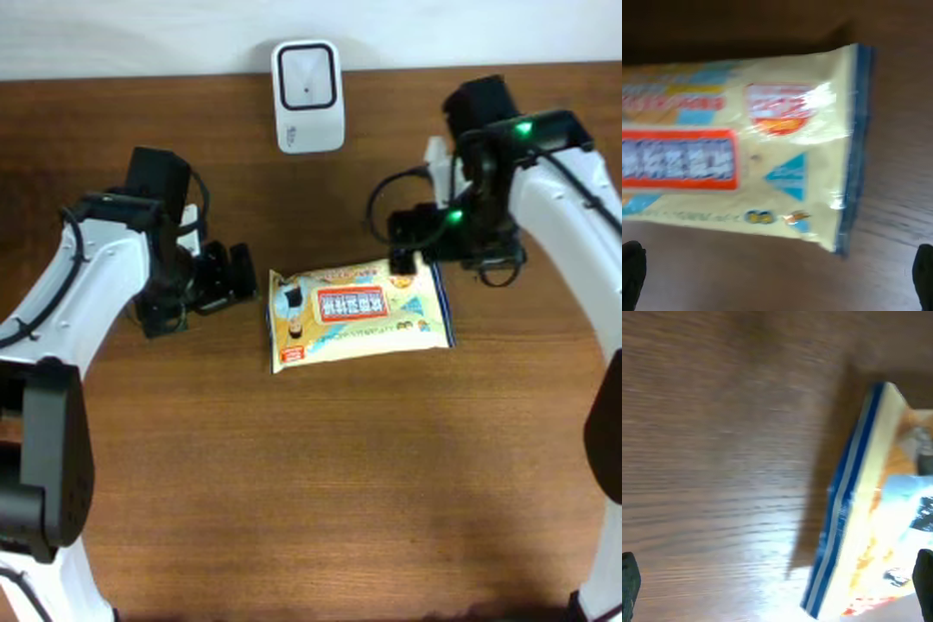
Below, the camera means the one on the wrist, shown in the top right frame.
Verify: TCP axis passes within 2 inches of the yellow packet near (721,155). Reply YES or NO.
Answer: YES
How far ahead along the tool axis is the yellow packet near (721,155) from the TCP?
Answer: approx. 3.4 inches
